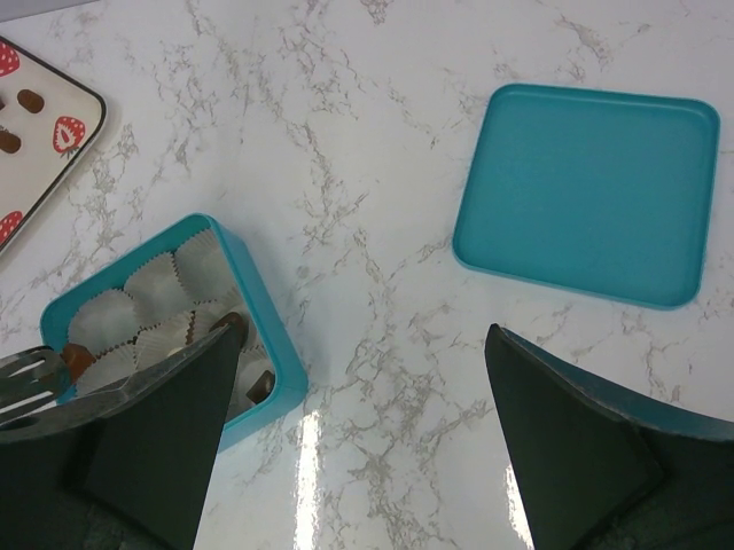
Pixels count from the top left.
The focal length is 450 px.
**Question:** Which is further off, the spot at pixel (x=574, y=34) or the spot at pixel (x=18, y=212)?
**Answer:** spot at pixel (x=18, y=212)

**Question:** I'd like to know which is nearer the camera: the spot at pixel (x=360, y=398) or the spot at pixel (x=380, y=189).
**Answer:** spot at pixel (x=360, y=398)

**Question:** Need the farther of the spot at pixel (x=608, y=138) and the spot at pixel (x=53, y=511) from the camera.
**Answer:** spot at pixel (x=608, y=138)

**Question:** What's the depth to the spot at pixel (x=99, y=224)? Measure in inches. Digits only.
**Answer:** 19.3

